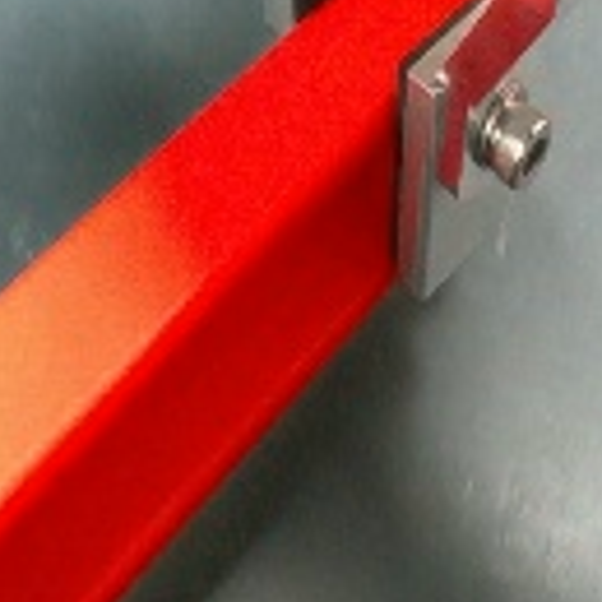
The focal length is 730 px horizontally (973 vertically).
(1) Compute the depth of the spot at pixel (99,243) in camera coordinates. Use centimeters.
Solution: 12.3 centimeters
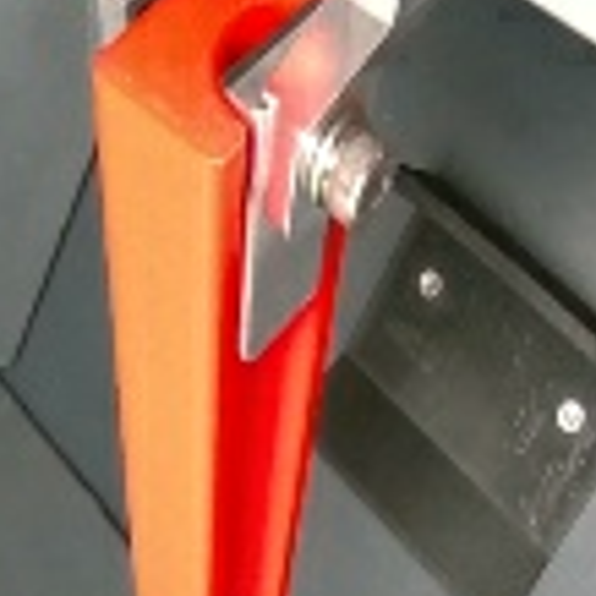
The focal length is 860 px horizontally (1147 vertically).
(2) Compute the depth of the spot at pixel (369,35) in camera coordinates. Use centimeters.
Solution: 11.2 centimeters
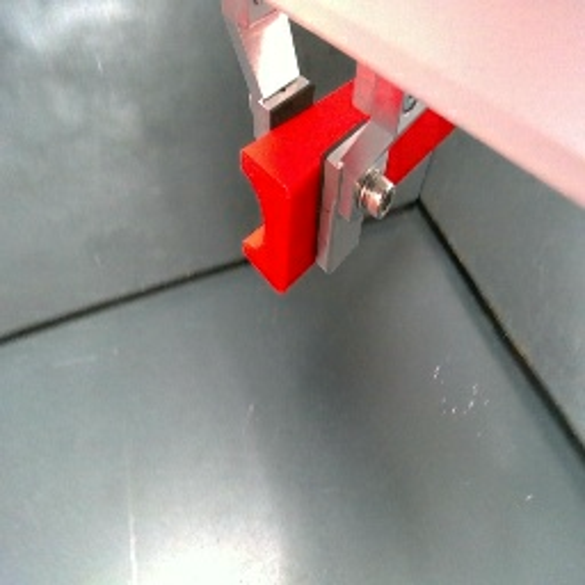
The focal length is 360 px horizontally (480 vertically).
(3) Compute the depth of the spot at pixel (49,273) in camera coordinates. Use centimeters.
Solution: 24.7 centimeters
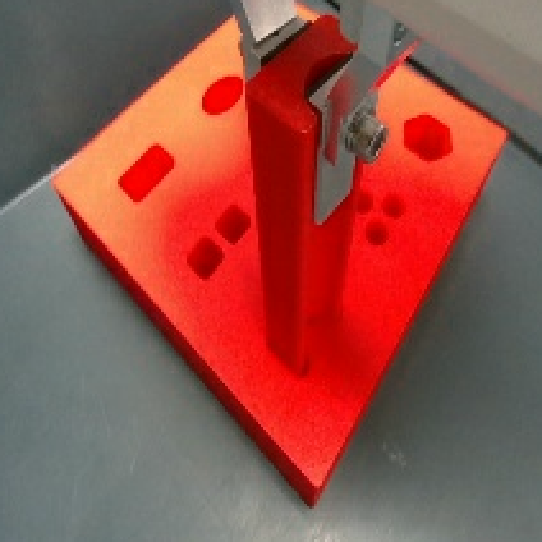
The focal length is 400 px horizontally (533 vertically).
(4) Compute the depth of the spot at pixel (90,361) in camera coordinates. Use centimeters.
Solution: 27.3 centimeters
